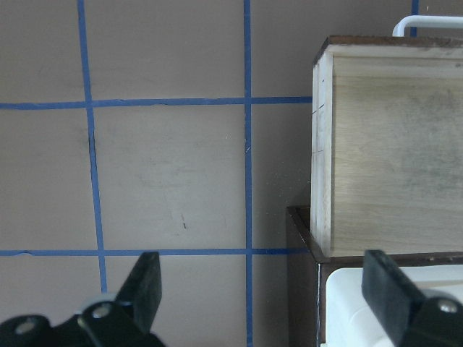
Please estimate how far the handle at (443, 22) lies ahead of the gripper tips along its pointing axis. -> 24.7 cm.
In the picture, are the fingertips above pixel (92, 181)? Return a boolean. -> False.
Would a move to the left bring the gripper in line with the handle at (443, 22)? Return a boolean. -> False
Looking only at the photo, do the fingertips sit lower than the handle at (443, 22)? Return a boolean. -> True.
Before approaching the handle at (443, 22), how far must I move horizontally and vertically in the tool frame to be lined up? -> Right by 20.6 cm / up by 15.6 cm.
